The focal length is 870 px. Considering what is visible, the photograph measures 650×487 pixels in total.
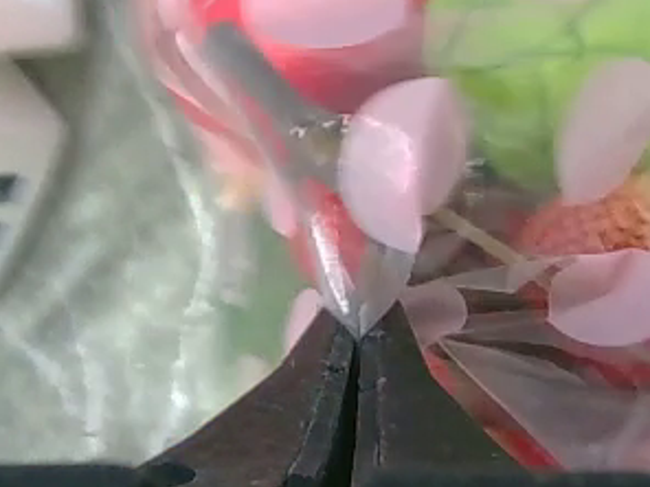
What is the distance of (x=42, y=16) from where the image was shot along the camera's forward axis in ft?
1.124

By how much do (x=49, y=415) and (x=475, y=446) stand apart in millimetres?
350

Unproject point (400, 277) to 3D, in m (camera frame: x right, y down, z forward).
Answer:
(0.012, 0.005, 0.137)

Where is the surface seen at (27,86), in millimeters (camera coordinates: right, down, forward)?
(-120, -64, 358)

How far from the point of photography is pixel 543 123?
157 millimetres

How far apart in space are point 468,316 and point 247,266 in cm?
21.5

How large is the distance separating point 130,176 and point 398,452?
12.26 inches

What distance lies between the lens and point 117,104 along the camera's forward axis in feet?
1.239

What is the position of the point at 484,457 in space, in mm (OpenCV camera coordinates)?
(15, 20, 81)

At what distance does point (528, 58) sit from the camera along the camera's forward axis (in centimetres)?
15.6

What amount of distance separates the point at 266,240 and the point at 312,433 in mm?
264

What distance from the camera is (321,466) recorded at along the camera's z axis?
0.266 feet

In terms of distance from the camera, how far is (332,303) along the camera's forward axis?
5.38 inches

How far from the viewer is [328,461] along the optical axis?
0.083 metres

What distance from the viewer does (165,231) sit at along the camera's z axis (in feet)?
1.218

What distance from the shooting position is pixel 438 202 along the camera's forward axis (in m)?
0.140
